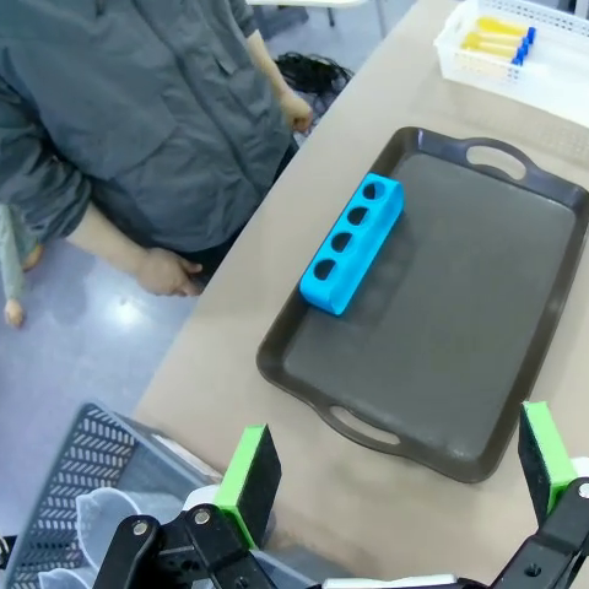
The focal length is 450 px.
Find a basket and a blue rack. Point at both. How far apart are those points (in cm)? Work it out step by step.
Basket: at (574, 74), depth ≈ 62.0 cm
Blue rack: at (334, 275), depth ≈ 47.9 cm
Difference in the image plane ≈ 52.9 cm
Depth difference = 62.0 - 47.9 = 14.1 cm
Straight-line distance = sqrt(difference in the image plane^2 + depth difference^2) = sqrt(52.9^2 + 14.1^2) = 54.7 cm
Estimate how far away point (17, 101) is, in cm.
39.3
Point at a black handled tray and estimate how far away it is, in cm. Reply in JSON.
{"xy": [432, 355], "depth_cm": 48.8}
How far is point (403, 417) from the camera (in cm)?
46.8
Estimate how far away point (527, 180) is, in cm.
54.8
